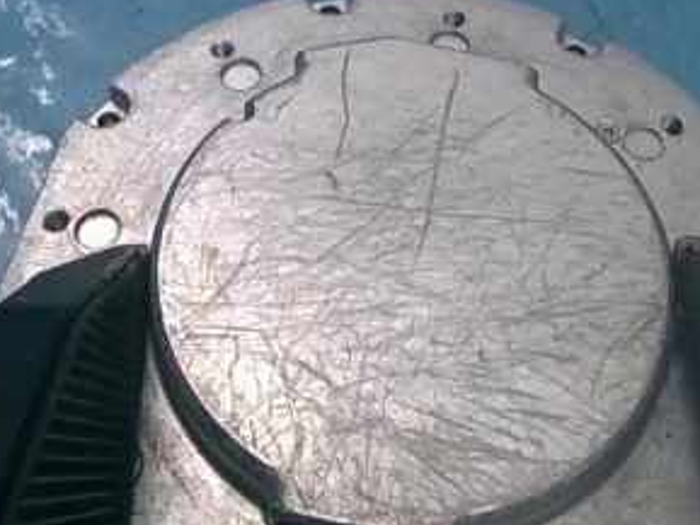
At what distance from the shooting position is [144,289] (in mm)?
102

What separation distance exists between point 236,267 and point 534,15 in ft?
0.192

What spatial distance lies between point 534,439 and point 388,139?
0.038 metres

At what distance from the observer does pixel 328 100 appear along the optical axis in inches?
4.52

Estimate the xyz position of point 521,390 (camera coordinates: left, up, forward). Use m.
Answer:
(-0.017, -0.012, 0.096)

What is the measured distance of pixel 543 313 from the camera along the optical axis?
3.96 inches

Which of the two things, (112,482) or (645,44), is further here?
(645,44)

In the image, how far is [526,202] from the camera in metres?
0.107

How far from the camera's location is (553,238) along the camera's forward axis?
0.345 ft

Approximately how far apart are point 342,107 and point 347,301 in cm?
2.7

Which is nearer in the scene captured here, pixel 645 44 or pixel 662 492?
pixel 662 492

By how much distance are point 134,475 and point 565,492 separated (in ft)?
0.135

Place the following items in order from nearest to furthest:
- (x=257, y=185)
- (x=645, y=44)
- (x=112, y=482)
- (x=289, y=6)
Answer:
(x=112, y=482)
(x=257, y=185)
(x=289, y=6)
(x=645, y=44)

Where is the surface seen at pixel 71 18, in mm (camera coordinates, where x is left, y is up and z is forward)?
(54, 47, 181)

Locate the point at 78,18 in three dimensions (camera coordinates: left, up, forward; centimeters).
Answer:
(5.3, 4.7, 18.1)

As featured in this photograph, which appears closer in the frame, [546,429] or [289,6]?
[546,429]

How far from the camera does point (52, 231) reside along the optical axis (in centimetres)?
11.1

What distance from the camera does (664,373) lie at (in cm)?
10.1

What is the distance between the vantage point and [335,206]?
0.348 ft

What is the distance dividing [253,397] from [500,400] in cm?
2.4

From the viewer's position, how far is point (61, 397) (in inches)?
2.97

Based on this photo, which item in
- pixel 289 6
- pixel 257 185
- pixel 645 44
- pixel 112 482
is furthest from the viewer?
pixel 645 44

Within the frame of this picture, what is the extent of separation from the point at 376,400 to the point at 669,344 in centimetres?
3.2
